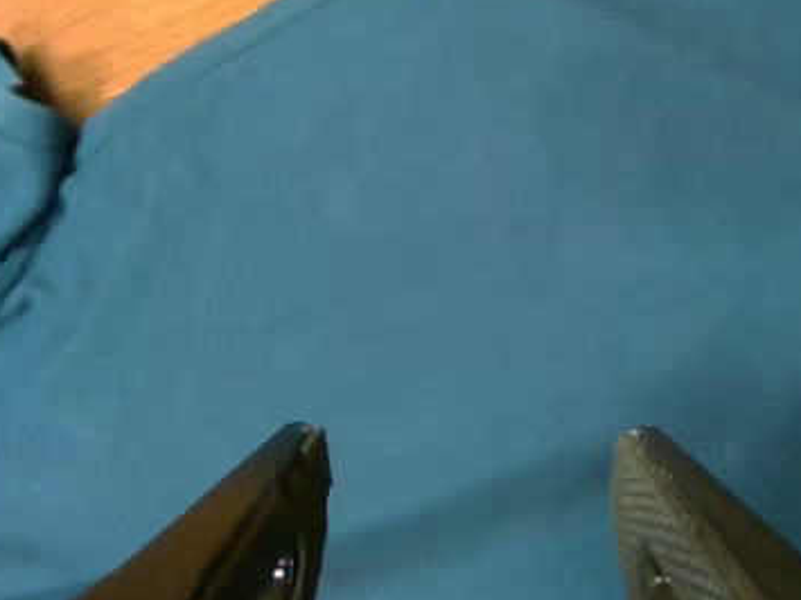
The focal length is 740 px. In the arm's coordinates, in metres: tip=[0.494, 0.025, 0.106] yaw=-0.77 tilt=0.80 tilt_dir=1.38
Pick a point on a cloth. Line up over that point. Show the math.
Cloth: pixel (691, 154)
Where the gripper would land: (680, 412)
Gap right in the image ≈ 0.006 m
Gap up in the image ≈ 0.070 m
Image right, in the arm's axes = (cos(yaw), sin(yaw)) = (cos(-0.77), sin(-0.77)) = (0.718, -0.696)
Image up, in the arm's axes = (-sin(yaw), cos(yaw)) = (0.696, 0.718)
Move = gap right × image right + gap up × image up = 0.006 × (0.718, -0.696) + 0.070 × (0.696, 0.718) = (0.053, 0.046) m
New position = tip + move = (0.494, 0.025) + (0.053, 0.046) = (0.547, 0.071) m
Length of the move = √(0.053² + 0.046²) = 0.070 m
Lined up already (within 0.02 m)? 0.070 ≥ 0.02, so no
